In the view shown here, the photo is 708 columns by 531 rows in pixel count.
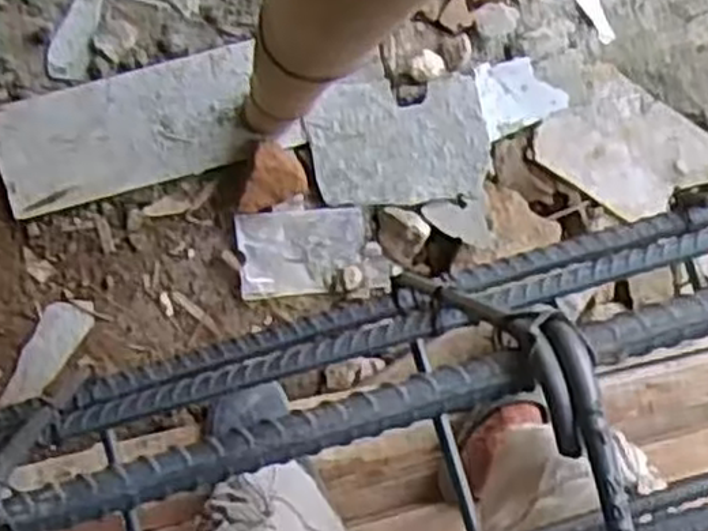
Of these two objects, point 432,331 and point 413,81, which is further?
point 413,81

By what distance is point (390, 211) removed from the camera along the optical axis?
1314 mm

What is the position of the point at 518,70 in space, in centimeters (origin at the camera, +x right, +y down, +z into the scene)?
(21.9, -26.2, 129.2)

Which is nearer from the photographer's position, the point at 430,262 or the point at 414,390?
the point at 414,390

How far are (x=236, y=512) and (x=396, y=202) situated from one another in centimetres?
70.9

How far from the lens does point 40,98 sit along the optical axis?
1280mm

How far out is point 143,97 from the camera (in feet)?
4.166

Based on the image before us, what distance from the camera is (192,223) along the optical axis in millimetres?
1314

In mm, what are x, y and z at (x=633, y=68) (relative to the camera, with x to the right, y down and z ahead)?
(380, -268, 1322)

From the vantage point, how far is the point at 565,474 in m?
0.722

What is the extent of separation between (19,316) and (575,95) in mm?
816

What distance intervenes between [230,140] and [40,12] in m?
0.310

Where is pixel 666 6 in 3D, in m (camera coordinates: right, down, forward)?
(0.424, -0.353, 1.322)

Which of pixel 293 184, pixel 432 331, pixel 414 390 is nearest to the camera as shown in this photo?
pixel 414 390

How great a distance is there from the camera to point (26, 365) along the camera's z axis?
51.16 inches

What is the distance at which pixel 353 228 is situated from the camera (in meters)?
1.332

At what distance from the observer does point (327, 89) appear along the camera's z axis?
4.204 ft

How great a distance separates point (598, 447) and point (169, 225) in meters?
1.100

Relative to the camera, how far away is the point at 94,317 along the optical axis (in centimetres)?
130.7

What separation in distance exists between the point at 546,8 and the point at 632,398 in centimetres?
53.5

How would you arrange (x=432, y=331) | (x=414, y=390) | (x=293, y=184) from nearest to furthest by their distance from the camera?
1. (x=414, y=390)
2. (x=432, y=331)
3. (x=293, y=184)

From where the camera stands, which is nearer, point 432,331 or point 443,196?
point 432,331

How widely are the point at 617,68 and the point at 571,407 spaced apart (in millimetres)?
1136
